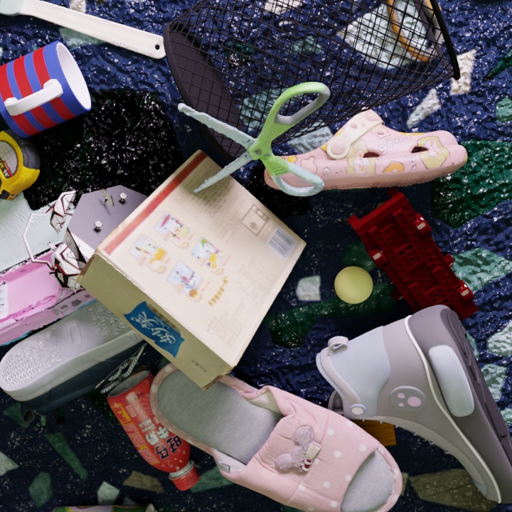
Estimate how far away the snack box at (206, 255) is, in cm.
62.5
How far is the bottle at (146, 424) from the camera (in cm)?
74.0
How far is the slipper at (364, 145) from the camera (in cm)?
64.7
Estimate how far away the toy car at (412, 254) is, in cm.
67.0
